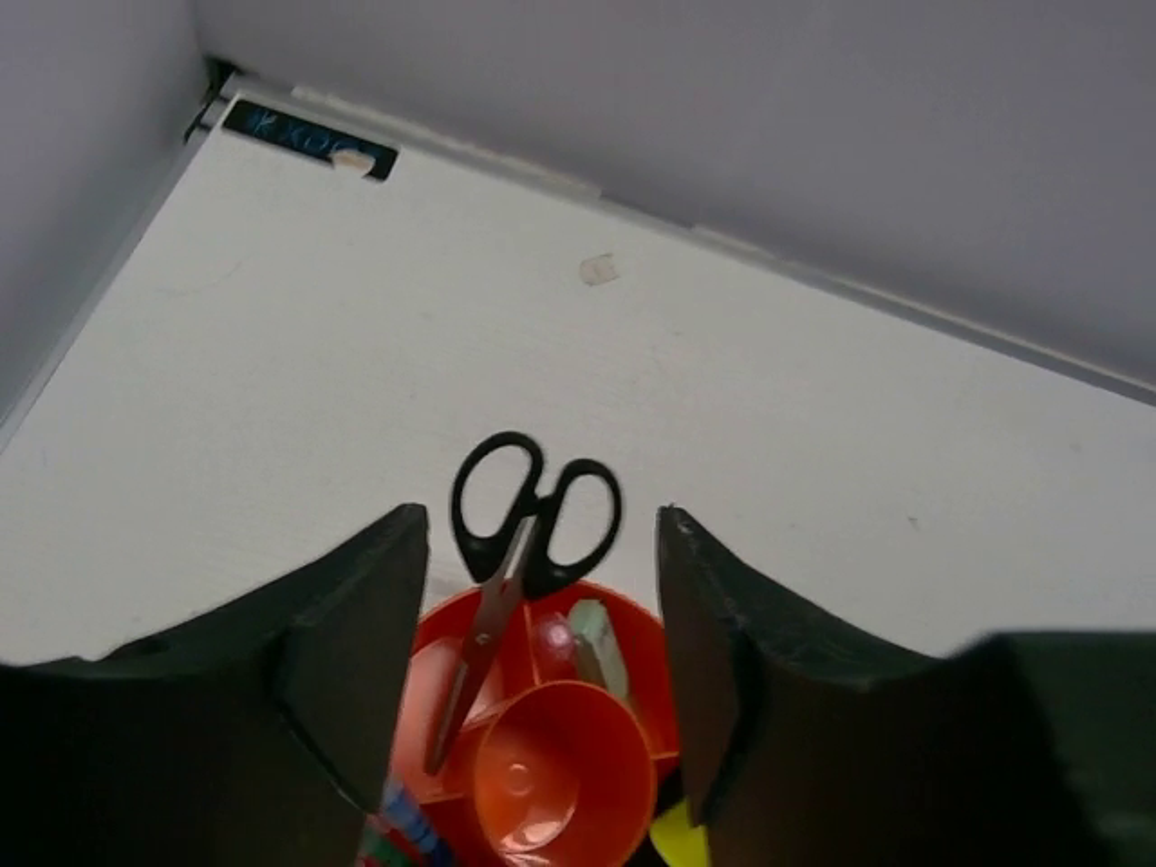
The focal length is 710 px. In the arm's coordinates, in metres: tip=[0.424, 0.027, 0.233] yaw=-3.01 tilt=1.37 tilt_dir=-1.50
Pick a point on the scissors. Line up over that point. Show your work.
Scissors: pixel (512, 564)
Spot straight below the gripper: (455, 647)
Gap right in the picture ≈ 0.014 m
Gap up in the picture ≈ 0.025 m
Picture right, in the arm's axes = (cos(yaw), sin(yaw)) = (cos(-3.01), sin(-3.01)) = (-0.991, -0.131)
Picture up, in the arm's axes = (-sin(yaw), cos(yaw)) = (0.131, -0.991)
Move = gap right * picture right + gap up * picture up = 0.014 * (-0.991, -0.131) + 0.025 * (0.131, -0.991) = (-0.011, -0.027) m
Goal = tip + move = (0.424, 0.027) + (-0.011, -0.027) = (0.413, 0.000) m
Length of the move = sqrt((-0.011)^2 + (-0.027)^2) = 0.029 m
Lined up before the move (within 0.02 m)? 0.029 >= 0.02, so no
